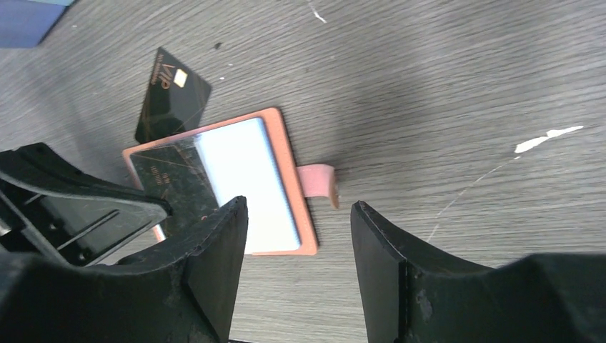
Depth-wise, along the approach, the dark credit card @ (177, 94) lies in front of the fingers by 11 centimetres.
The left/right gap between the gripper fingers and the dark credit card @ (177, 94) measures 9 centimetres to the left.
